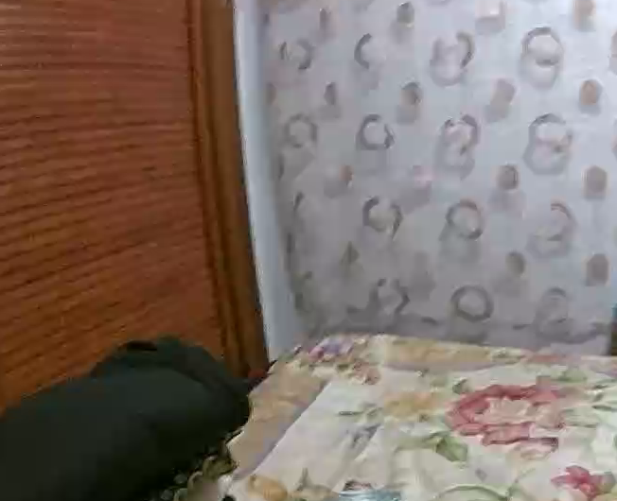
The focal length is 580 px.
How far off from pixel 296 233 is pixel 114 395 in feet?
6.532

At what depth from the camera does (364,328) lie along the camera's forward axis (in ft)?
7.742

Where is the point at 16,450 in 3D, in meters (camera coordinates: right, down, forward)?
(-0.223, 0.132, 0.382)

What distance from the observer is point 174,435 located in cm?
41.8

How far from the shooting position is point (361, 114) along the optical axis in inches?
87.53

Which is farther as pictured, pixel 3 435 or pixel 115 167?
pixel 115 167

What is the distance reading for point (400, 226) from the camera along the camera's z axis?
87.74 inches

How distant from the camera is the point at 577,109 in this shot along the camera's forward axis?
1894mm

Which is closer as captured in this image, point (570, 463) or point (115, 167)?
point (570, 463)

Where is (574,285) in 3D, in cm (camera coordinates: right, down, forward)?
(95.4, 10.0, 197.4)

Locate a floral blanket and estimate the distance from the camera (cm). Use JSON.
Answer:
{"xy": [524, 441], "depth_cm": 101.5}

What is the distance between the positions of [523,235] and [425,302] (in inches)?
18.17

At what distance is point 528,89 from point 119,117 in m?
1.428

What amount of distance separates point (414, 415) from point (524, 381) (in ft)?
1.001

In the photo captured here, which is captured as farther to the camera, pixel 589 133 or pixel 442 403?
pixel 589 133

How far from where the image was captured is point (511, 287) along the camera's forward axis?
2.075m

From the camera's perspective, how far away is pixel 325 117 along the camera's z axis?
7.478ft

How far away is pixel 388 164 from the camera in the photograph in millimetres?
2211
